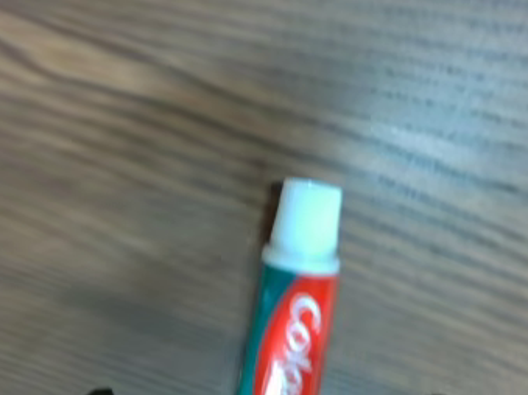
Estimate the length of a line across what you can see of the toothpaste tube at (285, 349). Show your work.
Actual size ~ 2.1 cm
Edge pixels: (248, 343), (323, 356)
Size in pixels = sqrt((323 - 248)**2 + (356 - 343)**2) = 76 px
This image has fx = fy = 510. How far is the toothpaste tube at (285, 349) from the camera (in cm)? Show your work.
Distance from the camera = focal length * actual size / size in pixels = 510 * 2.1 / 76 = 14.1 cm
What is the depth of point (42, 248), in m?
0.15
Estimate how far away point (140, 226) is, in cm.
15.2
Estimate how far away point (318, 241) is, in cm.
13.9
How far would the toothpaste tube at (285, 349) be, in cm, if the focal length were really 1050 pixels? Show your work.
Distance from the camera = focal length * actual size / size in pixels = 1050 * 2.1 / 76 = 29.0 cm
